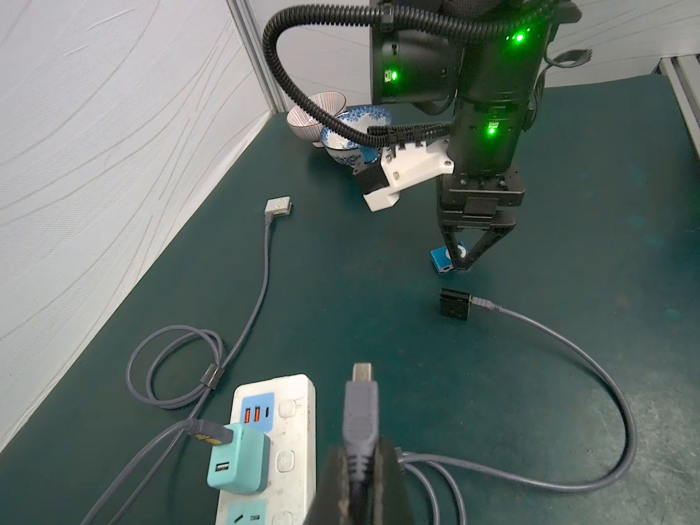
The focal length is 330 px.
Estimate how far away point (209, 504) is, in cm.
30.1
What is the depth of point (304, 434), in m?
0.285
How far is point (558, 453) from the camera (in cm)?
25.6
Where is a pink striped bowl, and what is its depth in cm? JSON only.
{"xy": [309, 132], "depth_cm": 57.8}
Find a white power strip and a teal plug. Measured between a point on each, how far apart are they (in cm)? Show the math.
White power strip: at (271, 513), depth ≈ 25.5 cm
Teal plug: at (238, 466), depth ≈ 23.8 cm
Difference across the image ≈ 4.7 cm
Depth difference = 25.5 - 23.8 = 1.7 cm
Straight-line distance = √(difference across the image² + depth difference²) = √(4.7² + 1.7²) = 5.0 cm
